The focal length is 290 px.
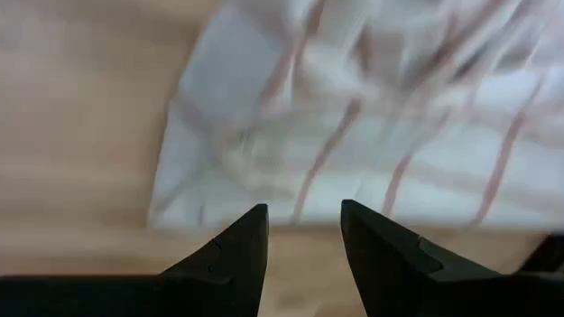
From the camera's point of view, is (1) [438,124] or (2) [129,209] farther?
(1) [438,124]

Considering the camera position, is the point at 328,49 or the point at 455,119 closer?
the point at 328,49

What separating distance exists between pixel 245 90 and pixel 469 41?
0.529 ft

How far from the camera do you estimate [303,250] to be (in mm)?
262

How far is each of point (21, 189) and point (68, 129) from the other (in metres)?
0.044

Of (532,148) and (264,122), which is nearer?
(264,122)

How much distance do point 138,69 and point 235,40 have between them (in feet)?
0.166

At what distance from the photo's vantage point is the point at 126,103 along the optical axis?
150 mm

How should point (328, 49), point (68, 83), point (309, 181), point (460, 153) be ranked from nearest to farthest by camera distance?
1. point (68, 83)
2. point (328, 49)
3. point (309, 181)
4. point (460, 153)

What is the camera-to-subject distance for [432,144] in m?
0.246

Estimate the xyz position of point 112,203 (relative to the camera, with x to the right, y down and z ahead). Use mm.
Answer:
(-103, 27, 176)

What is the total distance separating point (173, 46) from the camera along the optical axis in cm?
14.3

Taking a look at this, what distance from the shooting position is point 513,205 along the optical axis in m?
0.359

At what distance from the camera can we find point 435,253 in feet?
0.215

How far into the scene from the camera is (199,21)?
0.465ft

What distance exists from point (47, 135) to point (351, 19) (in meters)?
0.172

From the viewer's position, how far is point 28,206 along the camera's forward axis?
0.525 ft

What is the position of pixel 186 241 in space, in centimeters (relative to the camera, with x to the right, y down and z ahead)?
(-7.0, 6.0, 21.1)

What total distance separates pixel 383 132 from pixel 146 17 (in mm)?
169

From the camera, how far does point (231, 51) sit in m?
0.154

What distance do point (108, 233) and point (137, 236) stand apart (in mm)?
17

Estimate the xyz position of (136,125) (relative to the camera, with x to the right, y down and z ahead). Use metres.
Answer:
(-0.078, -0.018, 0.157)

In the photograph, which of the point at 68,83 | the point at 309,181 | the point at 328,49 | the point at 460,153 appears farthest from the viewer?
the point at 460,153
